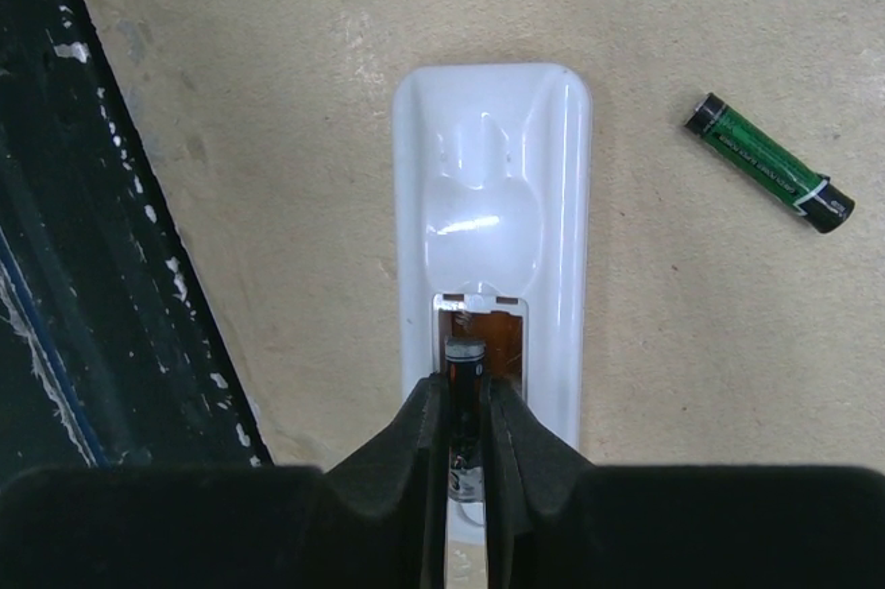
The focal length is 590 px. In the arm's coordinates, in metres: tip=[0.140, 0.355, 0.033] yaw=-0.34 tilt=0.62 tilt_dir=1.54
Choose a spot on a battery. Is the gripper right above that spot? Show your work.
Battery: at (791, 181)
Going straight down, the gripper lands at: (485, 346)
Error right in the picture ≈ 0.074 m
Error up in the picture ≈ 0.049 m
Picture right, in the arm's axes = (cos(yaw), sin(yaw)) = (cos(-0.34), sin(-0.34)) = (0.943, -0.333)
Picture up, in the arm's axes = (-sin(yaw), cos(yaw)) = (0.333, 0.943)
Move = error right × picture right + error up × picture up = 0.074 × (0.943, -0.333) + 0.049 × (0.333, 0.943) = (0.086, 0.022) m
Target = tip + move = (0.140, 0.355) + (0.086, 0.022) = (0.226, 0.377) m
Length of the move = √(0.086² + 0.022²) = 0.089 m
Lined up (within 0.02 m)? 0.089 ≥ 0.02, so no
